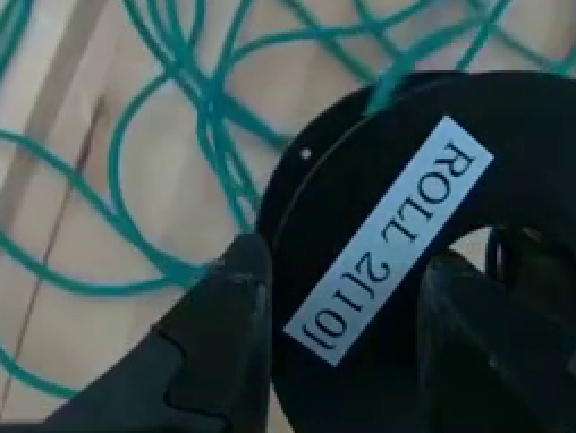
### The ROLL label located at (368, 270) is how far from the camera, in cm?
Roughly 10.2 cm from the viewpoint.

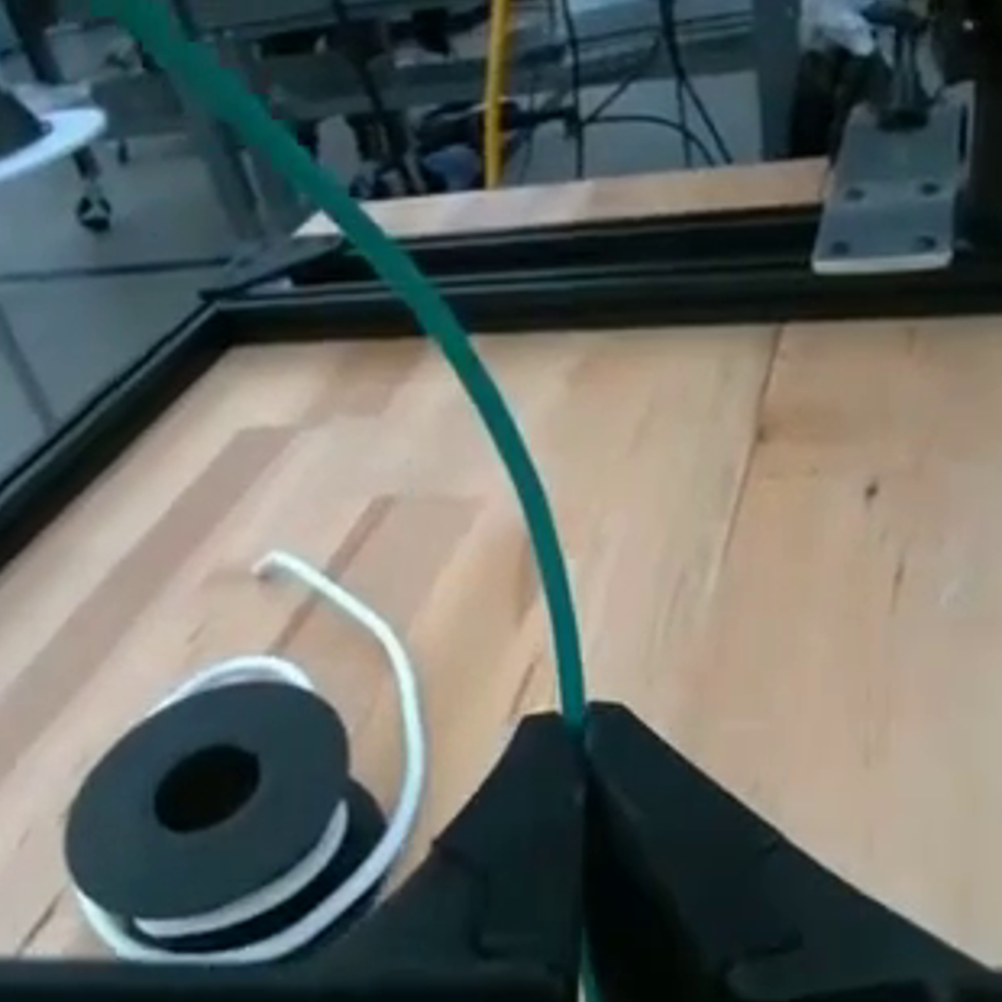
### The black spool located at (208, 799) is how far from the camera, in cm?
Roughly 24.7 cm from the viewpoint.

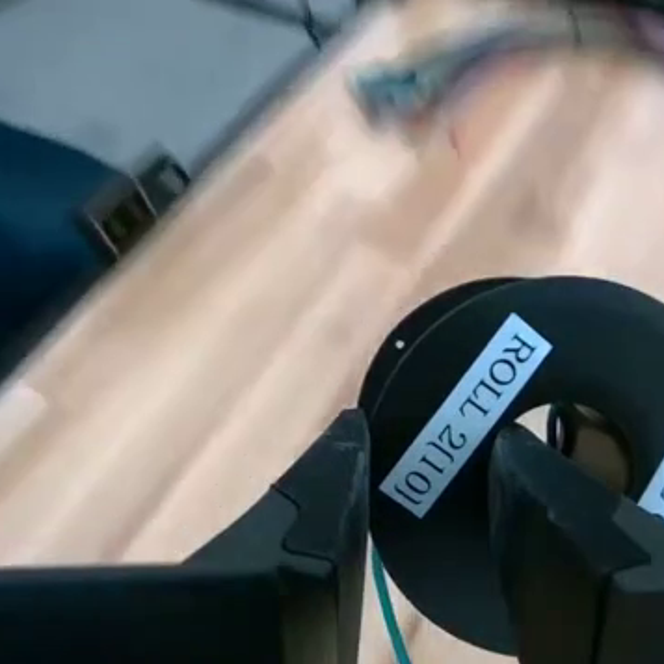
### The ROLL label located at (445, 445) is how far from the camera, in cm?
Roughly 10.2 cm from the viewpoint.

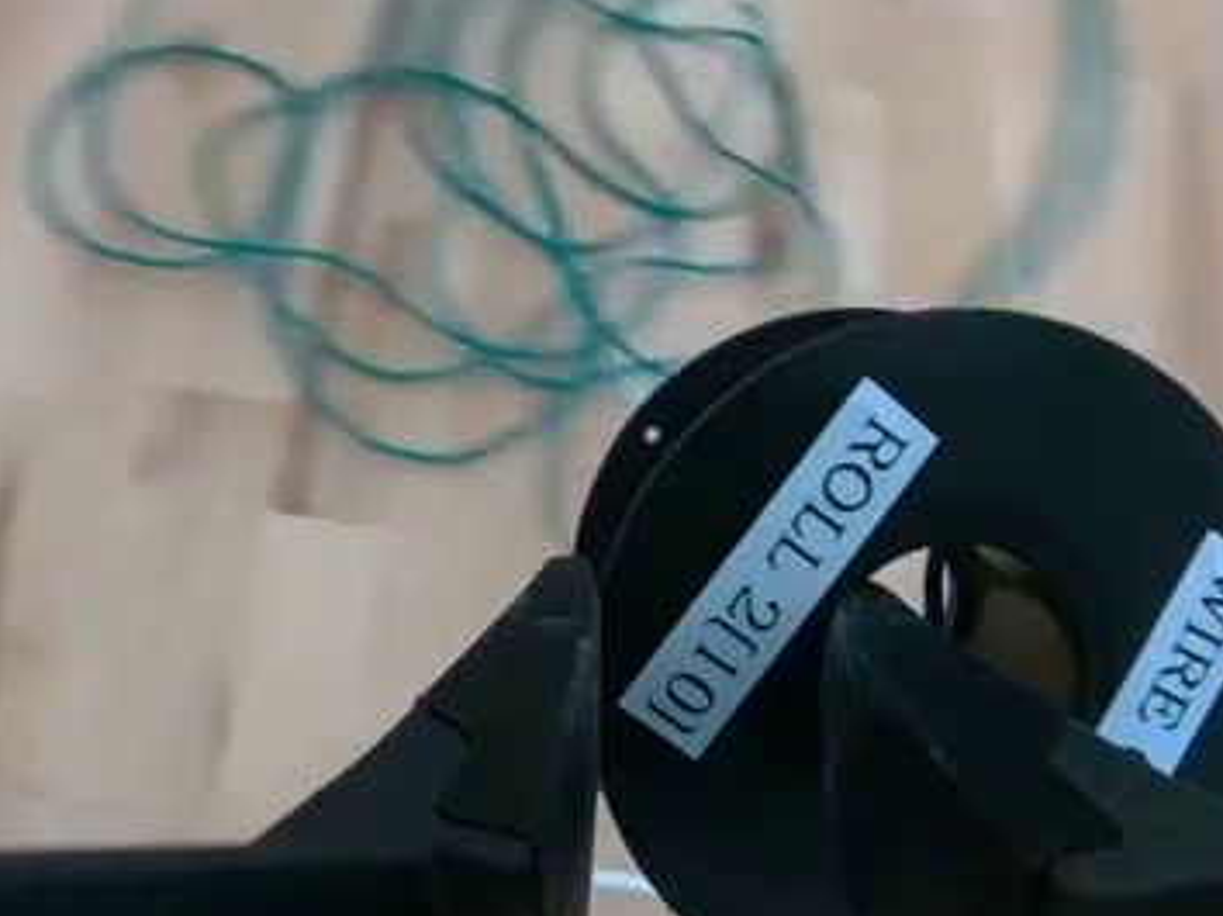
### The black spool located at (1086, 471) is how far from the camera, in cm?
Roughly 10.9 cm from the viewpoint.

